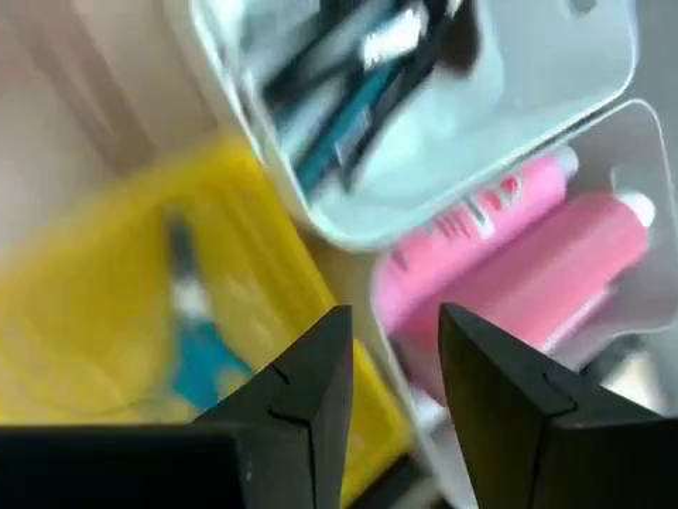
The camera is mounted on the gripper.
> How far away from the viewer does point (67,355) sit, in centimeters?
Roughly 19.8 cm.
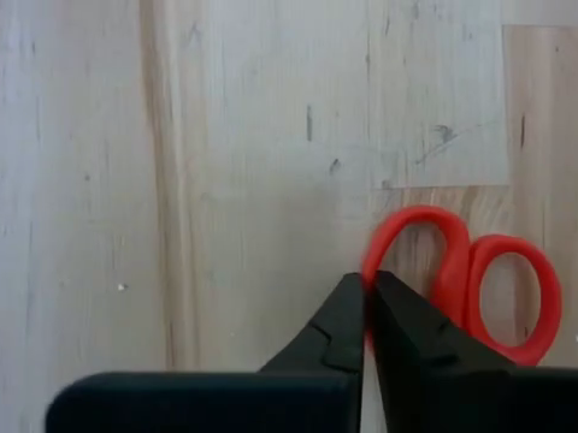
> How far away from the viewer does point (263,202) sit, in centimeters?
Roughly 11.1 cm.
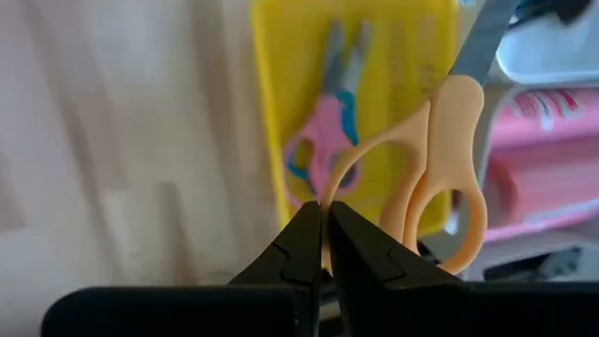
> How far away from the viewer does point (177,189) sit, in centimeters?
Roughly 21.7 cm.
